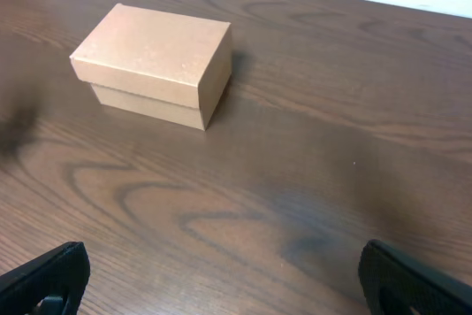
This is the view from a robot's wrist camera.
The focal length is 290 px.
1. Measure how far the box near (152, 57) is from the gripper's fingertips. I need it in centimetres. Tell me briefly.
Roughly 35.1 cm.
